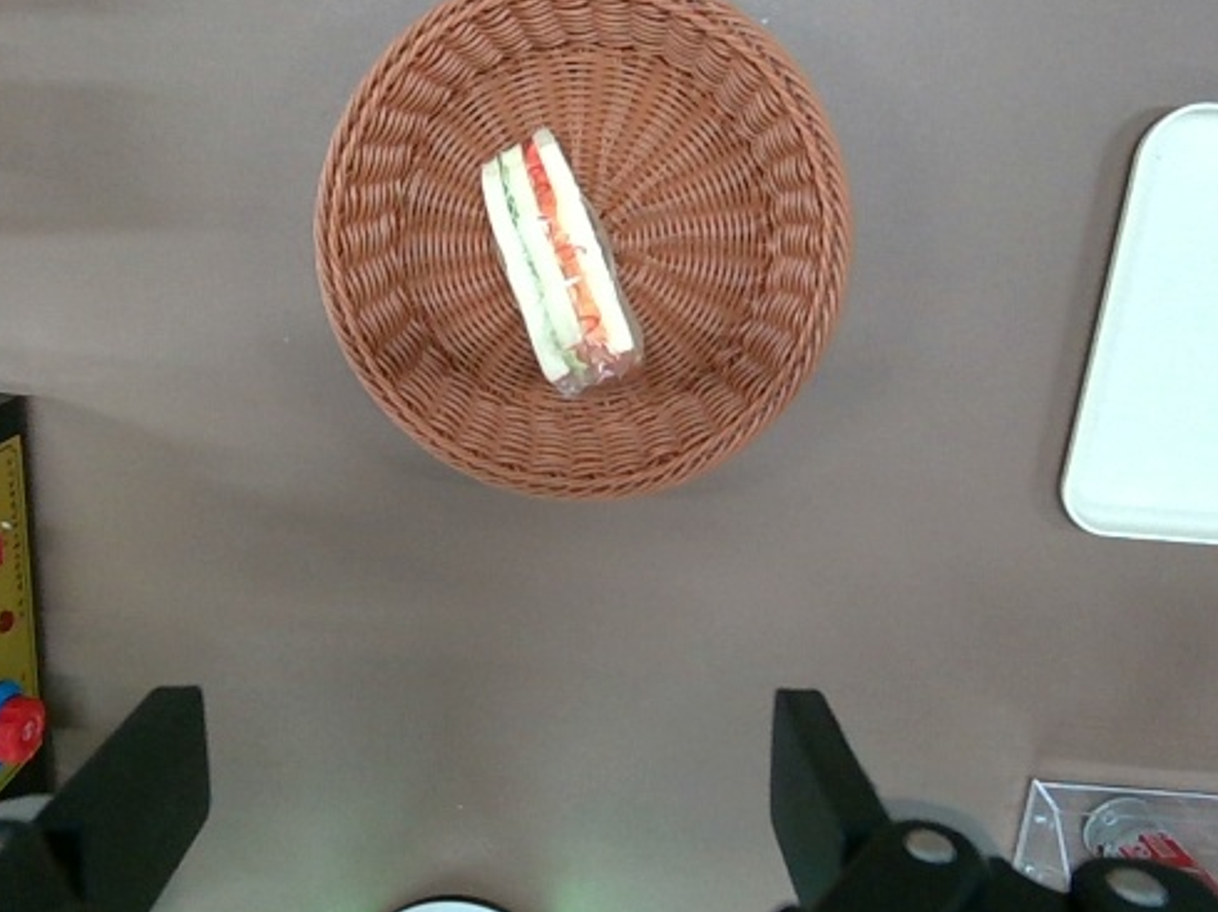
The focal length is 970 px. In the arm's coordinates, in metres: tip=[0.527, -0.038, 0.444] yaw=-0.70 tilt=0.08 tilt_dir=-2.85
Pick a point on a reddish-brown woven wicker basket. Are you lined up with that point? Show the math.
Reddish-brown woven wicker basket: at (724, 234)
Spot straight below the gripper: (568, 351)
Offset right in the image ≈ 0.089 m
Offset up in the image ≈ 0.048 m
Image right, in the arm's axes = (cos(yaw), sin(yaw)) = (cos(-0.70), sin(-0.70)) = (0.765, -0.644)
Image up, in the arm's axes = (-sin(yaw), cos(yaw)) = (0.644, 0.765)
Move = offset right × image right + offset up × image up = 0.089 × (0.765, -0.644) + 0.048 × (0.644, 0.765) = (0.099, -0.021) m
New position = tip + move = (0.527, -0.038) + (0.099, -0.021) = (0.626, -0.059) m
Length of the move = √(0.099² + (-0.021)²) = 0.101 m
Lined up (within 0.02 m)? 0.101 ≥ 0.02, so no
